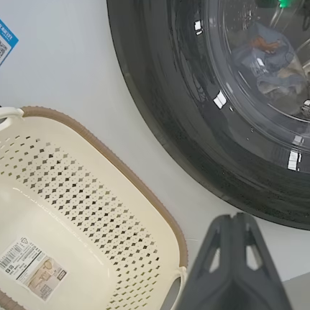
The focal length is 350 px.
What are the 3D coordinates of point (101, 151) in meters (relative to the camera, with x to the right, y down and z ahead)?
(-0.068, -0.004, 0.491)

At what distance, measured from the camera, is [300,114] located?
0.412 m

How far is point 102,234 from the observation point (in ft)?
1.812

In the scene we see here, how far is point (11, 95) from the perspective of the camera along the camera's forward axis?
1.773 feet

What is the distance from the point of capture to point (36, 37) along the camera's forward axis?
47.0cm

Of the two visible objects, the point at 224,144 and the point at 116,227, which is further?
the point at 116,227

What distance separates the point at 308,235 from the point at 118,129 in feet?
0.990

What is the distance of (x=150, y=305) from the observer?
448mm

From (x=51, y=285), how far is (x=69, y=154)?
0.564 feet

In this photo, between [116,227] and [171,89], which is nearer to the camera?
[171,89]

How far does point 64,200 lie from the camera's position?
54.4cm

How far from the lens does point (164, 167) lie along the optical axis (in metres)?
0.498

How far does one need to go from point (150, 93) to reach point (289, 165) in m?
0.185

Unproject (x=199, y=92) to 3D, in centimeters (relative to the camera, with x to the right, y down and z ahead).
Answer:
(5.0, -7.0, 39.8)

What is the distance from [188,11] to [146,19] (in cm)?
4.6

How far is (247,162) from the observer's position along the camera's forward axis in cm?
40.8

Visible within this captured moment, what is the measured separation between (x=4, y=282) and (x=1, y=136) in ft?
0.570

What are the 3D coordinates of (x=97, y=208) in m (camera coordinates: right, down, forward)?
(-0.079, 0.078, 0.537)

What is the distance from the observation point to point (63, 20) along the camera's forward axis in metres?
0.442

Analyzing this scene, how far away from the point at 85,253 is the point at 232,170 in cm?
26.9
